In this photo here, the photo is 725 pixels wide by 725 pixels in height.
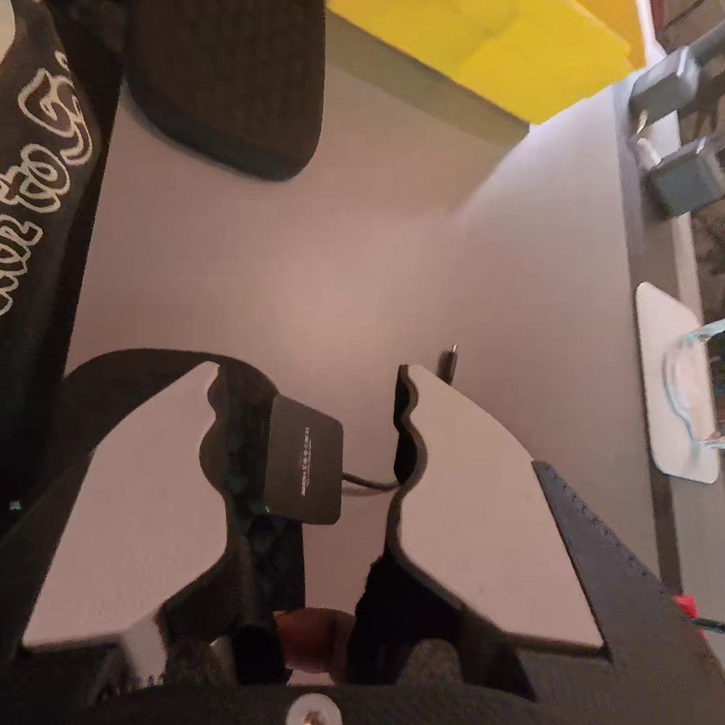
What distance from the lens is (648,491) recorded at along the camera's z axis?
52.2cm

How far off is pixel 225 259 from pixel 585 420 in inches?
14.80

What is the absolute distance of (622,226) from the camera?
2.061ft

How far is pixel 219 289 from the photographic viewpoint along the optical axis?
0.896 feet

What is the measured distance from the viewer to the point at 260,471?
0.749 ft

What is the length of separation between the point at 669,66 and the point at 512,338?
52.0 centimetres

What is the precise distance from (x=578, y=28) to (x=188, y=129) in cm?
33.0

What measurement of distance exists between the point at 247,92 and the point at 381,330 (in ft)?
0.564

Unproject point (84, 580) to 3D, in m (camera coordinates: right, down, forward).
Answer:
(-0.041, 0.032, 0.062)

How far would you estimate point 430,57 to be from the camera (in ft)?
1.435

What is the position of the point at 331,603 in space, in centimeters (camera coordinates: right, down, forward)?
(-2.0, 14.4, 26.7)

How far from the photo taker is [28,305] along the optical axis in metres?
0.219

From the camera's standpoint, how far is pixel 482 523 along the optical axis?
0.080 metres

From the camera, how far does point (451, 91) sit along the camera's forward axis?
46.6 cm

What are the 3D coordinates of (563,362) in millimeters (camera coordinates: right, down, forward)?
(188, 4, 479)

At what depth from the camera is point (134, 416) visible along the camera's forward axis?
97mm

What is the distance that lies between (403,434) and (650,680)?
5.7 cm
